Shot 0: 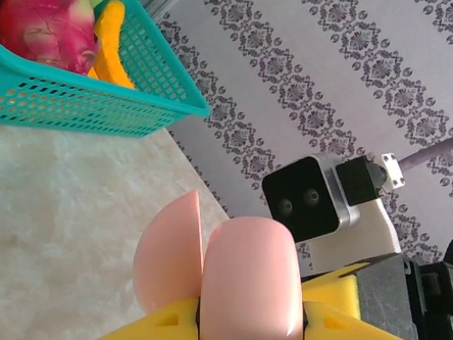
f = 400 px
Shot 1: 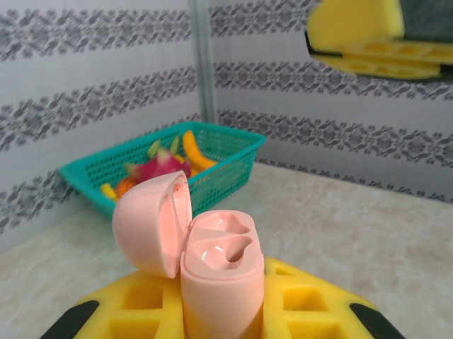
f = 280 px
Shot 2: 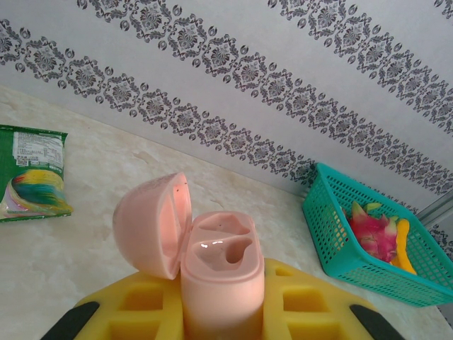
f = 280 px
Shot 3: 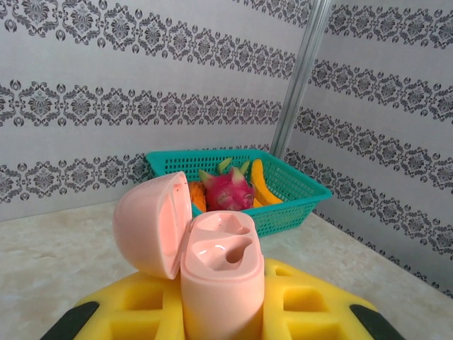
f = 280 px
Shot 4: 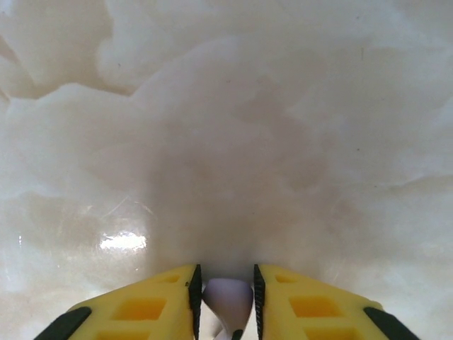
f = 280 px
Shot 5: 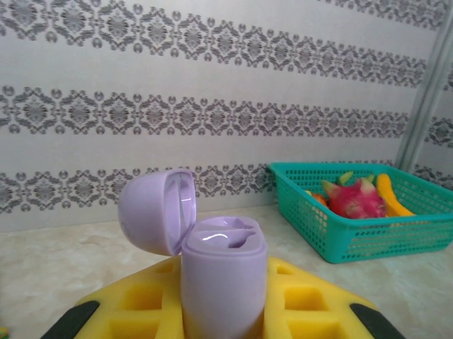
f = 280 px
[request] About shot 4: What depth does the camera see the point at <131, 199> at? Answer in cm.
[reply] In camera coordinates, the point at <131, 199> has a depth of 8.5 cm.
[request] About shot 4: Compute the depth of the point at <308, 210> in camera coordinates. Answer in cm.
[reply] The point at <308, 210> has a depth from the camera of 8.5 cm.
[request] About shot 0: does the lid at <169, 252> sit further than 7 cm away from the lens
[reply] yes
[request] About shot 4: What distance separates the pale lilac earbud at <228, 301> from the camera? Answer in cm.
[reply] The camera's distance to the pale lilac earbud at <228, 301> comes out to 8.7 cm.
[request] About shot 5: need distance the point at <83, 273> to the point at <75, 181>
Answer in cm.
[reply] The actual distance between the point at <83, 273> and the point at <75, 181> is close to 16.4 cm.
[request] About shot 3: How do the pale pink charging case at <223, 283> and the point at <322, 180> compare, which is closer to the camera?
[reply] Comparing the pale pink charging case at <223, 283> with the point at <322, 180>, the nearer to the camera is the pale pink charging case at <223, 283>.
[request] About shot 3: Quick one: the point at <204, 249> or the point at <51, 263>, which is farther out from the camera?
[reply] Comparing the point at <51, 263> with the point at <204, 249>, the object at greater depth is the point at <51, 263>.
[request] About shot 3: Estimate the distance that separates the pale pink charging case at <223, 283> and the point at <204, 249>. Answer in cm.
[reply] The estimated distance from the point at <204, 249> to the pale pink charging case at <223, 283> is 1.6 cm.
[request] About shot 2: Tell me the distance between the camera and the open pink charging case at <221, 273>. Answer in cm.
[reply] The camera is separated from the open pink charging case at <221, 273> by 6.1 cm.
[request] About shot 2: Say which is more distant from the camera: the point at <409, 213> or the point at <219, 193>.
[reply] In terms of distance to the camera, between the point at <409, 213> and the point at <219, 193> the larger belongs to the point at <409, 213>.
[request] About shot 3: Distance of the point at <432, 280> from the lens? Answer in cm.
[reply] The camera's distance to the point at <432, 280> comes out to 62.2 cm.
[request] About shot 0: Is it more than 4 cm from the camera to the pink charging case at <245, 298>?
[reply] yes
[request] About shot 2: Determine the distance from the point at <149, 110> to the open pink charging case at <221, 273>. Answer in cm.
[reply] Between the point at <149, 110> and the open pink charging case at <221, 273>, the distance is 48.2 cm.
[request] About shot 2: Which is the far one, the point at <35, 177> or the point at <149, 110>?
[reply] In terms of distance to the camera, between the point at <35, 177> and the point at <149, 110> the larger belongs to the point at <149, 110>.
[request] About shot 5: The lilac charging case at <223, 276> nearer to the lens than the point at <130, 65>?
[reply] yes
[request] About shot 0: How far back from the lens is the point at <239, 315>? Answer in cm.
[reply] The picture puts the point at <239, 315> at a depth of 6.9 cm.
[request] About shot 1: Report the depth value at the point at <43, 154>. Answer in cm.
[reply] The distance between the lens and the point at <43, 154> is 50.6 cm.
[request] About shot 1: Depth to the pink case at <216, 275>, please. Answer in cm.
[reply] The z-distance from the camera to the pink case at <216, 275> is 5.9 cm.
